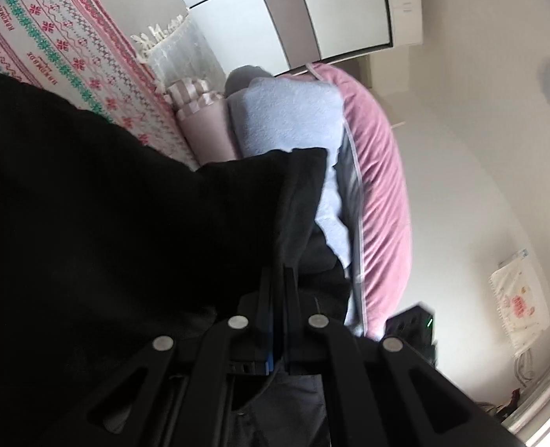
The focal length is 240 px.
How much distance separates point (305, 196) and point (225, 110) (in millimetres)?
250

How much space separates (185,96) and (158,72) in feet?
0.23

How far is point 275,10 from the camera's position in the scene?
1316mm

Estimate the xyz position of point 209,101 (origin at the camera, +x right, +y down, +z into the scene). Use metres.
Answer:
(-0.096, -0.175, 0.307)

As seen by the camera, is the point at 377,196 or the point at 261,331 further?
the point at 377,196

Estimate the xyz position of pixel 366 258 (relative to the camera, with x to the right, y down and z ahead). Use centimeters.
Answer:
(19.7, 7.5, 48.8)

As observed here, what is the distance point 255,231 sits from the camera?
13.8cm

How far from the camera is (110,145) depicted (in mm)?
114

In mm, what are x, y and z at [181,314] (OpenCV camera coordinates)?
(-59, 58, 136)

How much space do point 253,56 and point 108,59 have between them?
187.6 cm

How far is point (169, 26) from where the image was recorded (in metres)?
0.38

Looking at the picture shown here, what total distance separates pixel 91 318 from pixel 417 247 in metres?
2.08

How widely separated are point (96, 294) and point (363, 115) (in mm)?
461

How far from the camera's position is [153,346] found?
0.209ft

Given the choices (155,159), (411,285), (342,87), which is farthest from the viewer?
(411,285)

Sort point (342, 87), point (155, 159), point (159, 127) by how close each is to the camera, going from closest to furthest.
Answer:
point (155, 159), point (159, 127), point (342, 87)

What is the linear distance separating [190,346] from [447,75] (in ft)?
10.45

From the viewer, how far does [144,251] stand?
0.416 ft

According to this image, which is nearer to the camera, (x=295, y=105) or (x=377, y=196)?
(x=295, y=105)

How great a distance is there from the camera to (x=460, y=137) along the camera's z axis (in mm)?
1994

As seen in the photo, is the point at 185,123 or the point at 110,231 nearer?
the point at 110,231

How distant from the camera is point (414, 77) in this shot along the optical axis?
7.612 ft

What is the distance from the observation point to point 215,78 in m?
0.73
